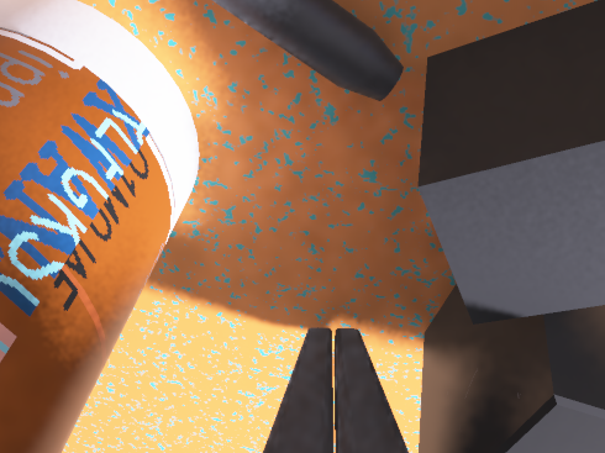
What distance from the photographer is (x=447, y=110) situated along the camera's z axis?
0.285 ft

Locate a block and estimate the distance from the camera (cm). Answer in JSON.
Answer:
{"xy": [595, 437], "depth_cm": 8.1}

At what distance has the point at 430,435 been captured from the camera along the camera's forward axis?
0.119m

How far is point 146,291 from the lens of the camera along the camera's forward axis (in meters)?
0.155

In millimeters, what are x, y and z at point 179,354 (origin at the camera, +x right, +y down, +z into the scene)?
(-34, 36, 171)

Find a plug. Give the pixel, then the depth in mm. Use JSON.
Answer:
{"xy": [279, 5], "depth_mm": 91}

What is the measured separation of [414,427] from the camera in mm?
174

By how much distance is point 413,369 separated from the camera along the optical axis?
0.157m

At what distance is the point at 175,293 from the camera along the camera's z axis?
15.3 cm

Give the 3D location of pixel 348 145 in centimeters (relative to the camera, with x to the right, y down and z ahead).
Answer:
(0.9, -1.5, 11.6)

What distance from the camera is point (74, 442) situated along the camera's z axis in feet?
0.717

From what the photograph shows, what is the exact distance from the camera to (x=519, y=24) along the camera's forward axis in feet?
0.316
